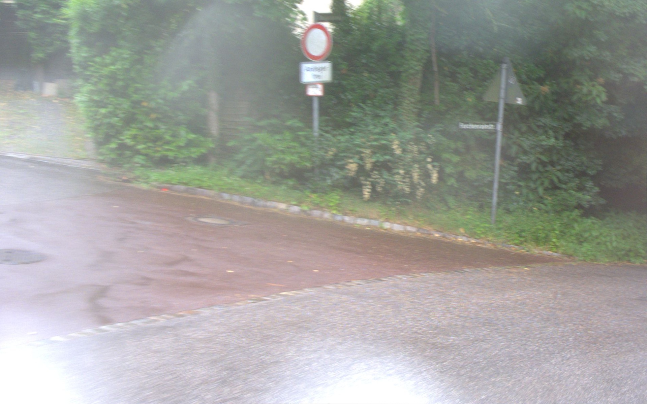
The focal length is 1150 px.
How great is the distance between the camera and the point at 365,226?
1777 centimetres

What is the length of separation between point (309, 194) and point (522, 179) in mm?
4083

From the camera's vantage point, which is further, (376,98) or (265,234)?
(376,98)

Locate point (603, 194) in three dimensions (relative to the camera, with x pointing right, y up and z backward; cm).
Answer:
(494, 5, -2022)

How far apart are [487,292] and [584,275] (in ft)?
12.5

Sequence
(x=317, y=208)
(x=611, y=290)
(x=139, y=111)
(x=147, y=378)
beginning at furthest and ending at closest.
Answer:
(x=139, y=111)
(x=317, y=208)
(x=611, y=290)
(x=147, y=378)

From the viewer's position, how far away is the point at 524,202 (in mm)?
19787

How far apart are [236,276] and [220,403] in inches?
208

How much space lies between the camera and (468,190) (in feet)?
64.1

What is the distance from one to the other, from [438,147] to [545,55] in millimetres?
2541

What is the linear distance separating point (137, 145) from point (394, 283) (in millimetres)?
7495

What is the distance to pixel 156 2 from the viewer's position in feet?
65.7

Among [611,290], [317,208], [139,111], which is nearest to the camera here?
[611,290]

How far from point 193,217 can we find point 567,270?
5.51 meters

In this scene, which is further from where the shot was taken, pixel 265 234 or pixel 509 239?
pixel 509 239

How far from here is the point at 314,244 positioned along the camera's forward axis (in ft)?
50.3

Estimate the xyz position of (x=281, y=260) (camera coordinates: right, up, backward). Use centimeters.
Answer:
(-46, -73, -1363)

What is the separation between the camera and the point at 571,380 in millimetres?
8743

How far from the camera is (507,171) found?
755 inches

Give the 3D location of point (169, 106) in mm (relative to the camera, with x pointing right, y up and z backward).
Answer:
(-2483, 1486, -18893)

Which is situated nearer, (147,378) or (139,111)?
(147,378)

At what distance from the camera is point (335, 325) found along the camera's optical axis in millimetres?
10191

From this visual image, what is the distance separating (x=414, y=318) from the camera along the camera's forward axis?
428 inches
